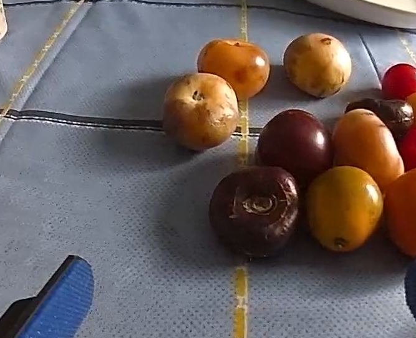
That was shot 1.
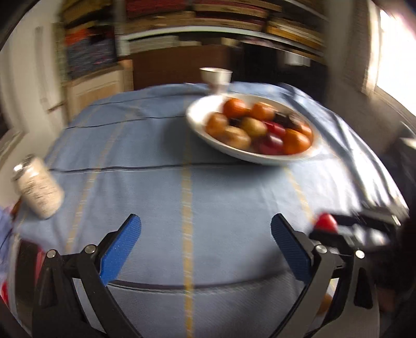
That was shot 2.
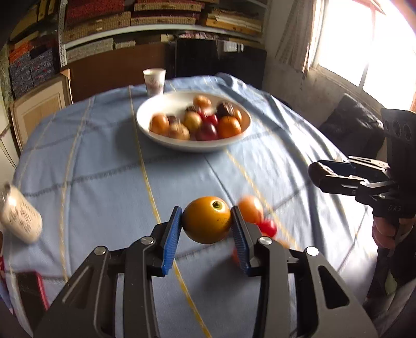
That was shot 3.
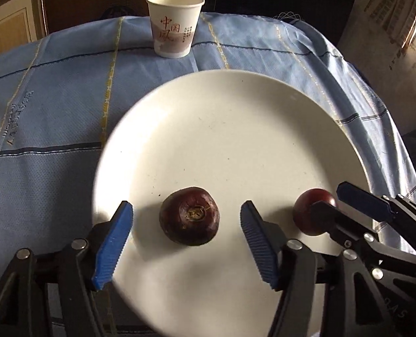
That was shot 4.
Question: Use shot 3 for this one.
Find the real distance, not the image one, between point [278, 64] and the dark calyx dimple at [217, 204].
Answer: 1797 mm

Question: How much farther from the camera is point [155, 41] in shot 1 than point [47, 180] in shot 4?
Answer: 143 mm

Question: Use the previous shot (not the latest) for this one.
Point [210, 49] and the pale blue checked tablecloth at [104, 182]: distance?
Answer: 1338 mm

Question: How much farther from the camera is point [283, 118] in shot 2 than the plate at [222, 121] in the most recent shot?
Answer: 43 mm

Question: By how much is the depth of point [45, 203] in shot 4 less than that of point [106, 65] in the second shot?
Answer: 810 mm

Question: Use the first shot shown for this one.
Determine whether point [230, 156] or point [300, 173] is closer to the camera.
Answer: point [300, 173]

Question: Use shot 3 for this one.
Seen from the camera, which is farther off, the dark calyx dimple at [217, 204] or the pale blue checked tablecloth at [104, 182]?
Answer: the pale blue checked tablecloth

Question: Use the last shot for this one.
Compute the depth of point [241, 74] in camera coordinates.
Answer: 198 mm

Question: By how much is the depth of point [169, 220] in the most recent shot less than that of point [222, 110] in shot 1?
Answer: 67 mm

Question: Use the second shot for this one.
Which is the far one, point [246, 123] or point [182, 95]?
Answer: point [182, 95]

